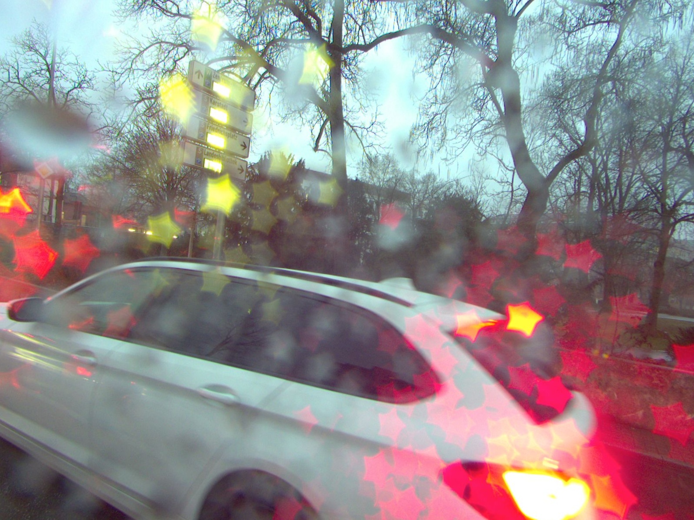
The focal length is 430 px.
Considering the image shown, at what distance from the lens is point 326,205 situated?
1638 inches

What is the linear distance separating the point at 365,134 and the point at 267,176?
3067 centimetres

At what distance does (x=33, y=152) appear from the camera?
13336 millimetres

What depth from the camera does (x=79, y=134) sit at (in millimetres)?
17130

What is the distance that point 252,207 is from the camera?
30824mm

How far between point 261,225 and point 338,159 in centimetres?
3203

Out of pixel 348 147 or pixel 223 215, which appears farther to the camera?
pixel 223 215

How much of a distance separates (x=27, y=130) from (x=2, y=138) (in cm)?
73

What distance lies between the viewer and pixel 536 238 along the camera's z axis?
768 centimetres

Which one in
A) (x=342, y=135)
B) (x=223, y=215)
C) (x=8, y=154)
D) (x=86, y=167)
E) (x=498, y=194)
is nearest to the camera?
(x=342, y=135)

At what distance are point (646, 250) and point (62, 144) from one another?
105 feet

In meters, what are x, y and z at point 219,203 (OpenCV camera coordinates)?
(-9.50, -4.05, 31.51)

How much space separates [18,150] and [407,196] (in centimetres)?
3551

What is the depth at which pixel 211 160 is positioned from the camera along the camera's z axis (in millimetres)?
9706

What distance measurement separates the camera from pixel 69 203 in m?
14.0

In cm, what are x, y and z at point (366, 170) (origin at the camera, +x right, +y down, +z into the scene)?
(9, -38, 190)

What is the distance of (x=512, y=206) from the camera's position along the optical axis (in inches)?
441

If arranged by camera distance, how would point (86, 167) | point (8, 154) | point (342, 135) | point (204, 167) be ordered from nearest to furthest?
point (342, 135), point (204, 167), point (8, 154), point (86, 167)

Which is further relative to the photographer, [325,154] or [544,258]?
[544,258]

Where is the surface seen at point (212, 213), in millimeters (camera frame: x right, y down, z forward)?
(-10259, -3397, 32312)

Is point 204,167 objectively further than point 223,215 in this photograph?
No

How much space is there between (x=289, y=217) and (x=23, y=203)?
21.3m

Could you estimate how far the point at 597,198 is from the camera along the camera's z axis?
13.7m
